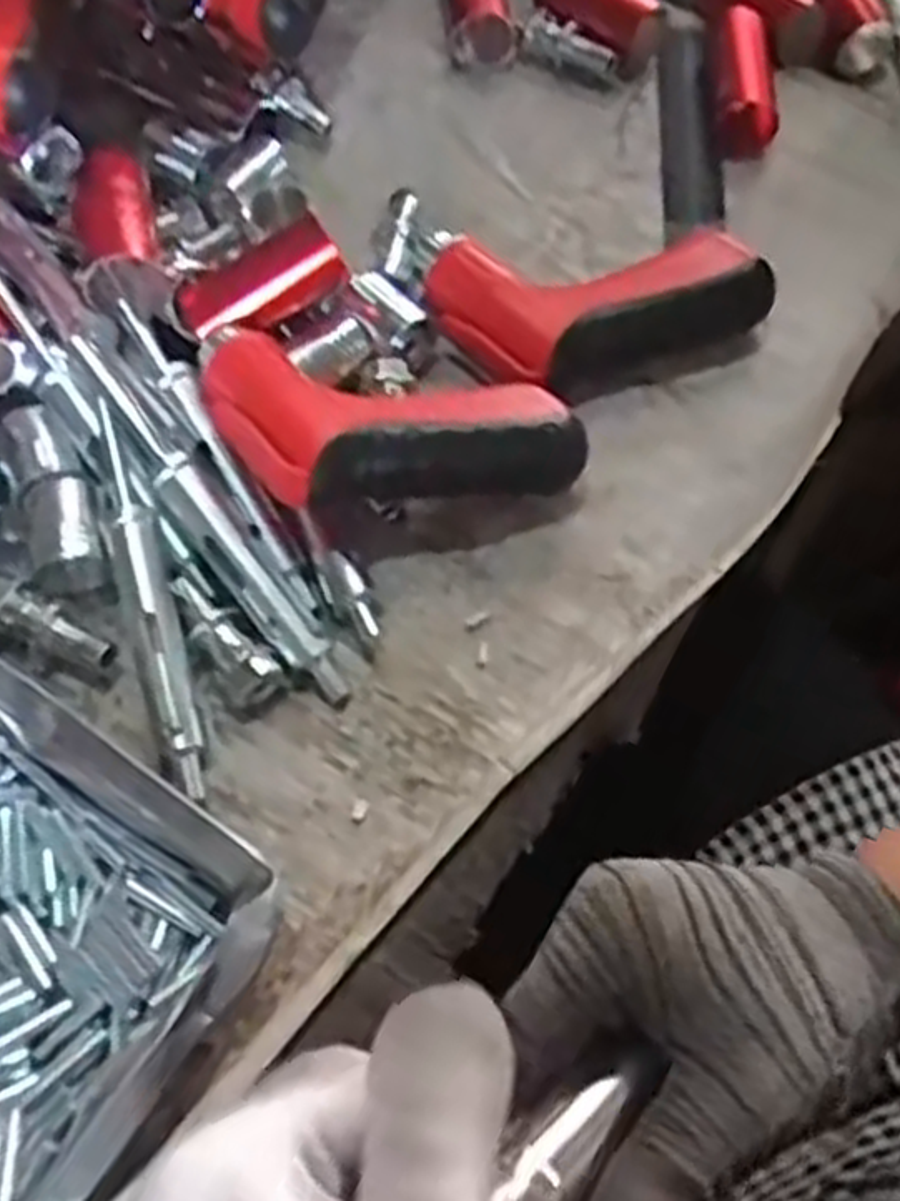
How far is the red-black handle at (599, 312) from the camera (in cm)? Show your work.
Edges: (426, 307), (775, 294)
Actual span ≈ 14.1 cm
Span in pixels = √((775 − 426)² + (307 − 294)²) = 349 px
Focal length ≈ 1180 px
Depth = focal length × actual span / span in pixels = 1180 × 14.1 / 349 = 47.7 cm
